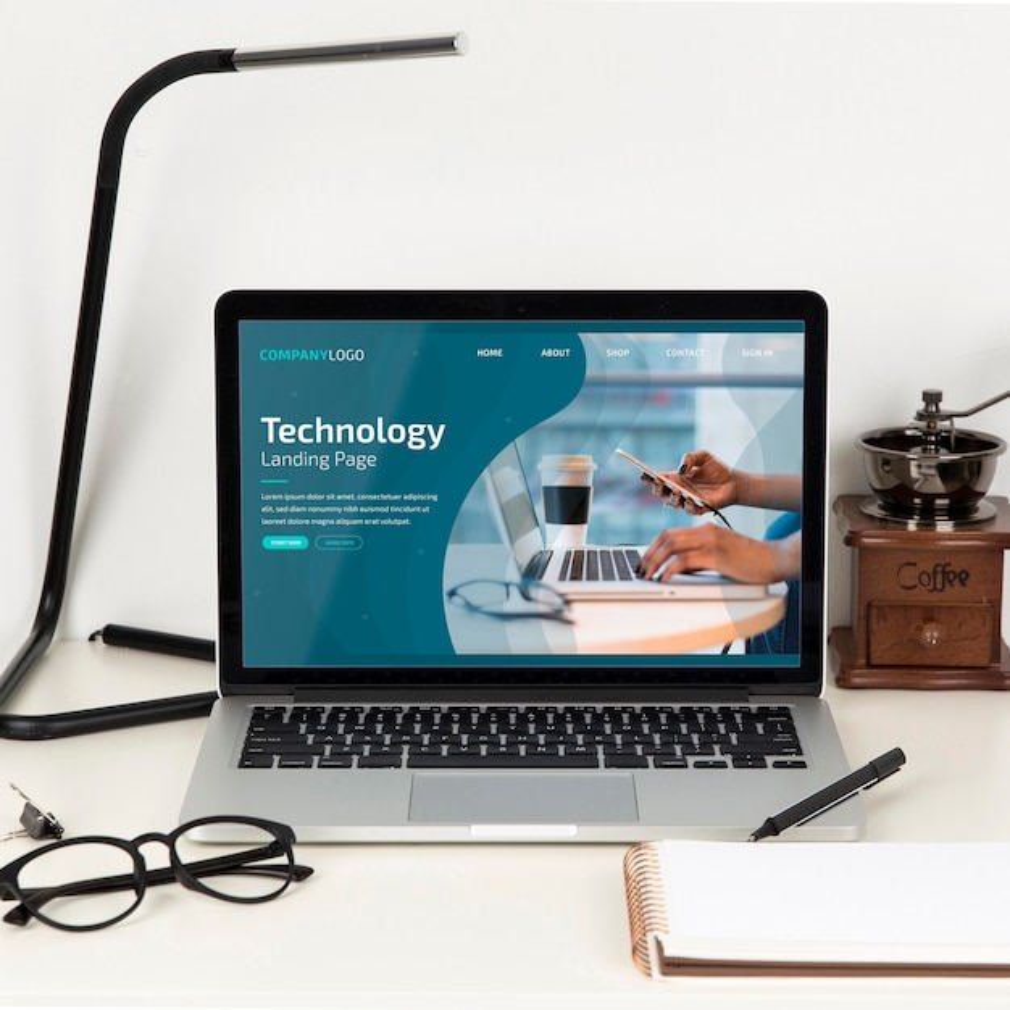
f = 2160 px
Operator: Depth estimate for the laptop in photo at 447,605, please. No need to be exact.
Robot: Approximately 1133mm.
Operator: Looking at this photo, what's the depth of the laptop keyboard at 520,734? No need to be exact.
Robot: Approximately 1088mm.
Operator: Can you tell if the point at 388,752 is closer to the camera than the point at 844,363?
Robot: yes
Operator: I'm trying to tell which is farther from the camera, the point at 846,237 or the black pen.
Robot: The point at 846,237 is farther.
